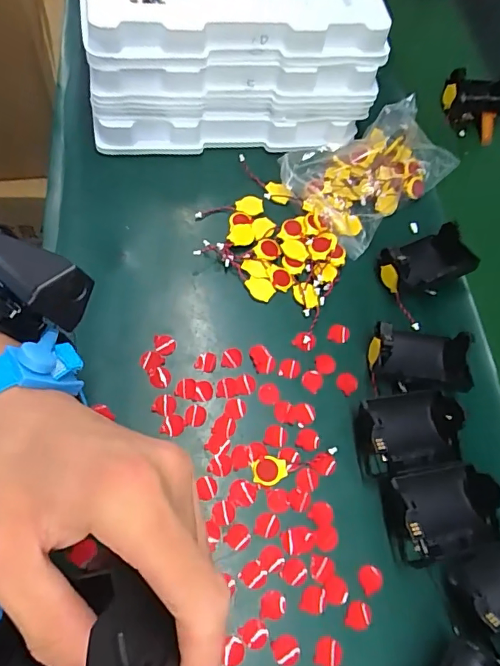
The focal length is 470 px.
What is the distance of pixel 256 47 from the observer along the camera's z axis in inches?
15.11

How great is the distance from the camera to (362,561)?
309 mm

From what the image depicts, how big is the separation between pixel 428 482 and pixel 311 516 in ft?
0.269

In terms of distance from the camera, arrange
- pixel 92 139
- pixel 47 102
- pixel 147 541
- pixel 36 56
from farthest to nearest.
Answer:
pixel 47 102
pixel 36 56
pixel 92 139
pixel 147 541

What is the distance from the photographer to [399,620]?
0.974 feet

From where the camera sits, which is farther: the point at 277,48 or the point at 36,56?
the point at 36,56

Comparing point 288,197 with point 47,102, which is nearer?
point 288,197

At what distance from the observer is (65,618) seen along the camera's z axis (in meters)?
0.148

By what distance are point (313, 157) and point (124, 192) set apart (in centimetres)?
17.7

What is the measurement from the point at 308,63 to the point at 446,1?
0.378m

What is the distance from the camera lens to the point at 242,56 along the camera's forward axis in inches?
15.26

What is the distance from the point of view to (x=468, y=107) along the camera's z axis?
1.617ft

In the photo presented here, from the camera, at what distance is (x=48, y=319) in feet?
0.766

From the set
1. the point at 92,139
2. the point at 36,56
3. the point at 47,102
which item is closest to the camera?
the point at 92,139

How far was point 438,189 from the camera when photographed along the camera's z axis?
0.448m

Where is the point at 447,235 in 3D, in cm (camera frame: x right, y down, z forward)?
(16.6, -8.2, 39.8)

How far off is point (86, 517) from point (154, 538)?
23 mm

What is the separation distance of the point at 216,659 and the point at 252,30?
41.2 cm

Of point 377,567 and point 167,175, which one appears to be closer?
point 377,567

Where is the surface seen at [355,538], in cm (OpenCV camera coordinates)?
(7.2, 13.9, 31.4)

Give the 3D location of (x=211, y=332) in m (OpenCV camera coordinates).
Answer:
(-0.030, 0.000, 0.365)

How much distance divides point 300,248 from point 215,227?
7.6 centimetres

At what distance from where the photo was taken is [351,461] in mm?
334
